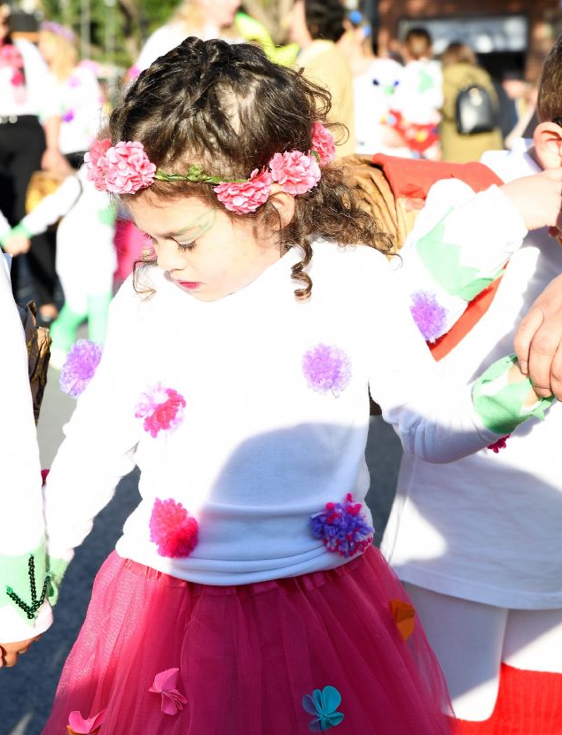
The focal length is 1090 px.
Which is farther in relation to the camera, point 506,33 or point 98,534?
point 506,33

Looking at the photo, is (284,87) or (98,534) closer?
(284,87)

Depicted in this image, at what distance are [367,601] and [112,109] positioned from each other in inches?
40.4

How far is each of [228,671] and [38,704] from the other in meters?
1.68

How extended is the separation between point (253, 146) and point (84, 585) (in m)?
2.63

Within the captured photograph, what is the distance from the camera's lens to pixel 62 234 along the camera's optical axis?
21.0ft

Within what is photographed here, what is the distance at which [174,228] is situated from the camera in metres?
1.86

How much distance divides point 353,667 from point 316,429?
1.37ft

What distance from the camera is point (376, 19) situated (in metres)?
21.8

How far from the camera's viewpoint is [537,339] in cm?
164

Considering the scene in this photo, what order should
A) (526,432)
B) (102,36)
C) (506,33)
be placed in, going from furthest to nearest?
(102,36) > (506,33) > (526,432)

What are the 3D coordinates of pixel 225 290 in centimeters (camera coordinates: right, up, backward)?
(-10, 14, -194)

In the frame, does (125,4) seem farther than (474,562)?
Yes

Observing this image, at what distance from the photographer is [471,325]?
2224mm

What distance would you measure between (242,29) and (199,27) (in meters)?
0.95

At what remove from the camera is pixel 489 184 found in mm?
2286

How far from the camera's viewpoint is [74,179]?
6.16 meters

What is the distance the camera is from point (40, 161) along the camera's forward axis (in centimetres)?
827

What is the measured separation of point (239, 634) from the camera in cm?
185

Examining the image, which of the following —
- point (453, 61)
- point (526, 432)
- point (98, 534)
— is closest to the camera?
point (526, 432)

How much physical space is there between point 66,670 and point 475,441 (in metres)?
0.87

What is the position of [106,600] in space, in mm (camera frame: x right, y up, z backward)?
(-321, -430, -2006)

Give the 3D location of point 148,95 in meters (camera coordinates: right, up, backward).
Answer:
(-0.23, 0.48, -1.90)
